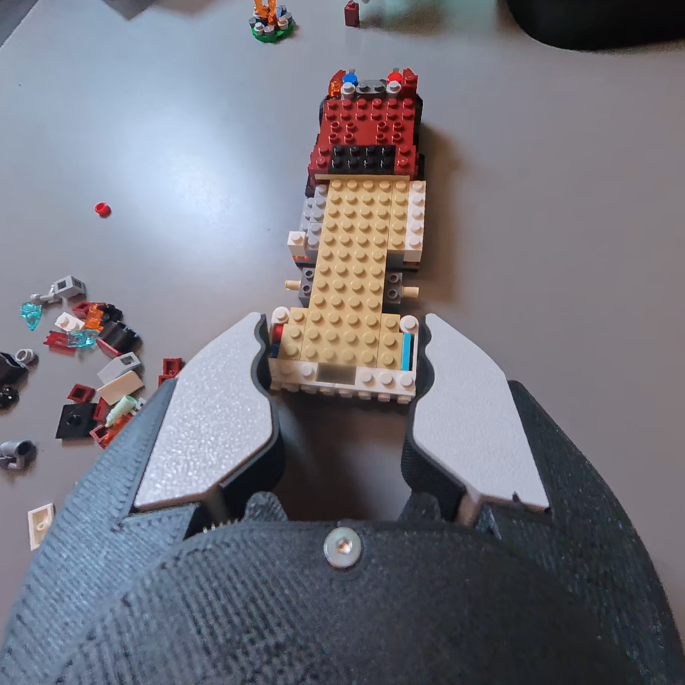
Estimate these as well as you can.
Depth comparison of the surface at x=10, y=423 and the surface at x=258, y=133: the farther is the surface at x=258, y=133.
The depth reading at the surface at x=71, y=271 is 0.182 m.
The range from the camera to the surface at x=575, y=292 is 0.146 m.
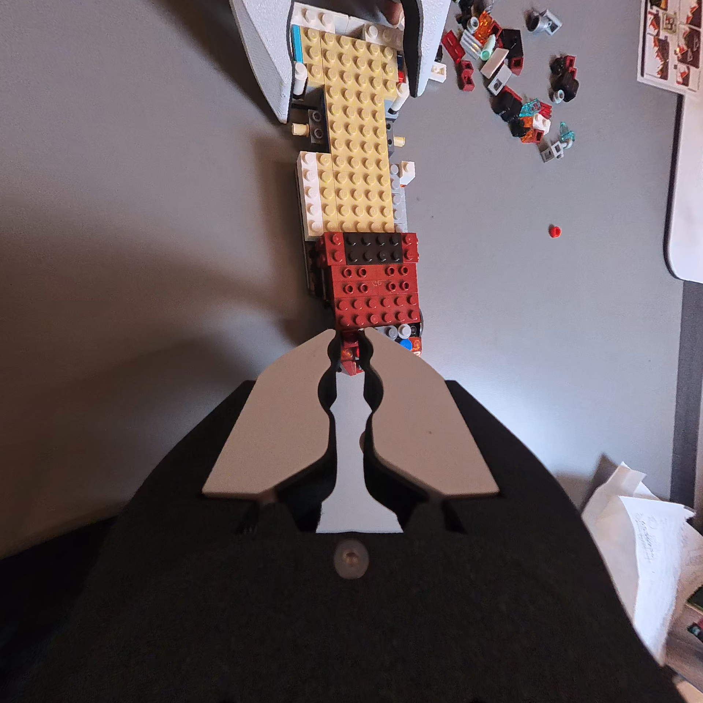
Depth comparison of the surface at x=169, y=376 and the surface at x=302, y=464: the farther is the surface at x=169, y=376.
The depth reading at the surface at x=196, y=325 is 0.151 m.
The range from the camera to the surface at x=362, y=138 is 0.154 m.
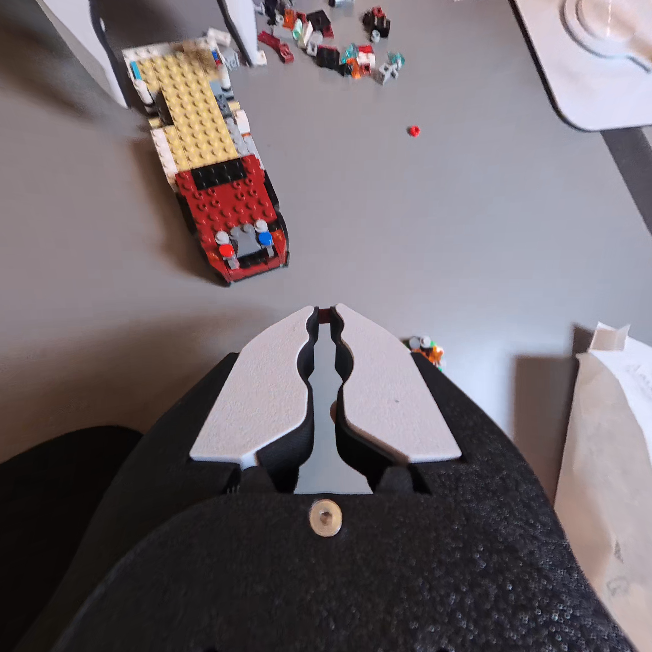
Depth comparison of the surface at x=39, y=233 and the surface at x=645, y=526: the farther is the surface at x=39, y=233.
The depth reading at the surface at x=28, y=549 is 0.133 m.
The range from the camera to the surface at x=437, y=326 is 0.202 m.
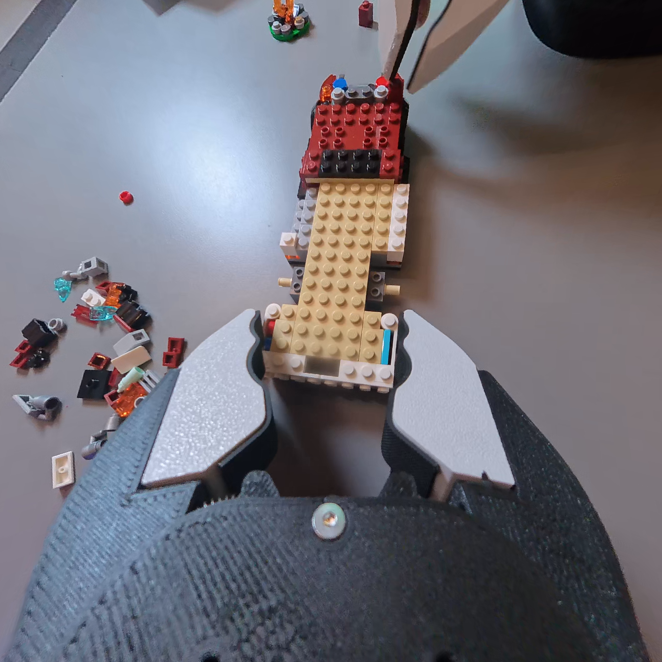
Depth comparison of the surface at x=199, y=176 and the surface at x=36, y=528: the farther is the surface at x=199, y=176.
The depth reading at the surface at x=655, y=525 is 0.110 m.
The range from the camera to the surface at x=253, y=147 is 0.194 m.
